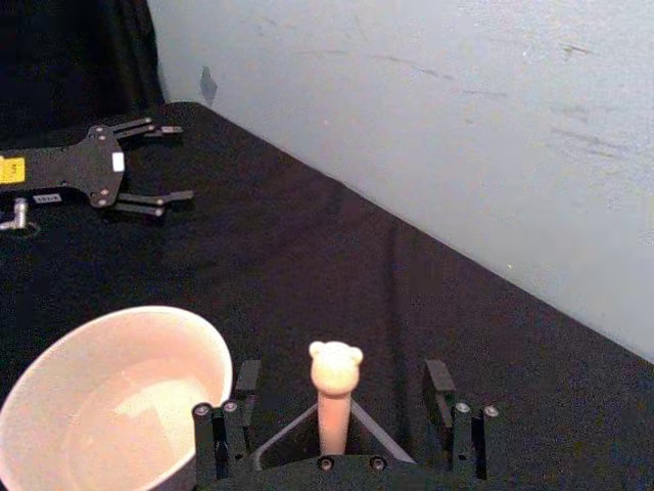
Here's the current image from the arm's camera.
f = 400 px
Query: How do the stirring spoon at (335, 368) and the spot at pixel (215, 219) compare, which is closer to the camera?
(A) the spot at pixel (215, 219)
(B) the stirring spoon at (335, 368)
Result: B
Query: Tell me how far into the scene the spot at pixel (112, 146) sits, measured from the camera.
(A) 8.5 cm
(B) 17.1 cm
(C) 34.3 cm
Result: C
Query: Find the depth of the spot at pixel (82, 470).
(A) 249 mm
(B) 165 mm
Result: A
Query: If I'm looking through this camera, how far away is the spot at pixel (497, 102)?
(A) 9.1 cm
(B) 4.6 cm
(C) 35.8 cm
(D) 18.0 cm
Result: C
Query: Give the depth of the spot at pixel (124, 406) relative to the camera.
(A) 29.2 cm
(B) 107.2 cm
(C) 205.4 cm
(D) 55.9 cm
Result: A
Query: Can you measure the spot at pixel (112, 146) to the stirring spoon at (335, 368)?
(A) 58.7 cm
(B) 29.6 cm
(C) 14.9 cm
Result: B
